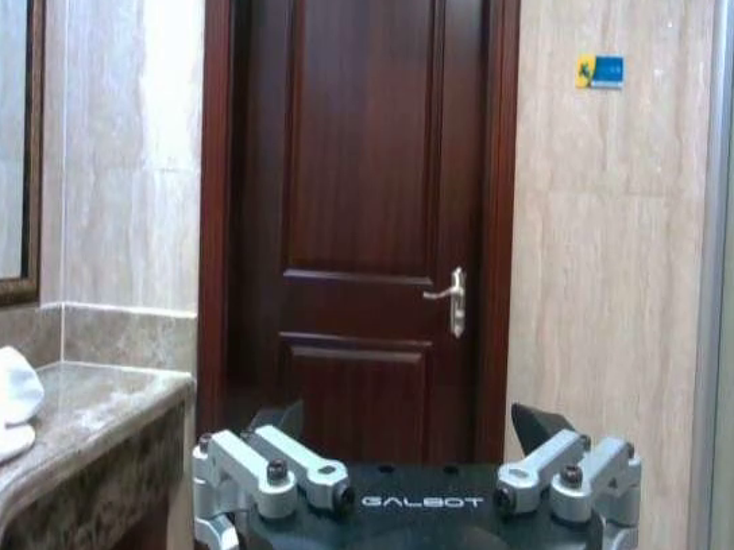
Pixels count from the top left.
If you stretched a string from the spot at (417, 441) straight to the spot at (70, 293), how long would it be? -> Measured point to point, the spot at (417, 441) and the spot at (70, 293) are 978 mm apart.
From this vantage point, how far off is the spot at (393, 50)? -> The spot at (393, 50) lies at roughly 1224 mm from the camera.
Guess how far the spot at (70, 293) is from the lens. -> In camera coordinates, the spot at (70, 293) has a depth of 1184 mm.
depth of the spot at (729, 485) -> The distance between the lens and the spot at (729, 485) is 997 mm.
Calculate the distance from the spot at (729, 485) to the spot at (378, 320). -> The direct distance between the spot at (729, 485) and the spot at (378, 320) works out to 902 mm.
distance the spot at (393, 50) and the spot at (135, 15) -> The distance of the spot at (393, 50) from the spot at (135, 15) is about 684 mm.
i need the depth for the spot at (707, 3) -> The z-distance from the camera to the spot at (707, 3) is 1084 mm.
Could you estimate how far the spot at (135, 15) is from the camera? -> In camera coordinates, the spot at (135, 15) has a depth of 1167 mm.
